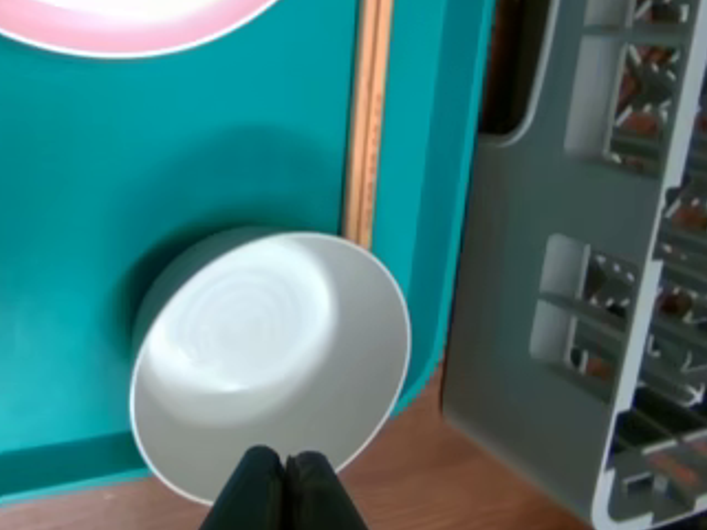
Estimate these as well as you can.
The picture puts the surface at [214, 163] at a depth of 28.6 cm.
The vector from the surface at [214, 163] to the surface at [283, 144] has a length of 3.1 cm.
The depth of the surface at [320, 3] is 28.5 cm.
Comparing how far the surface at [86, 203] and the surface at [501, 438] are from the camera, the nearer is the surface at [86, 203].
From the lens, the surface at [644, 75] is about 28.6 cm away.
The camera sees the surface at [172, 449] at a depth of 28.9 cm.
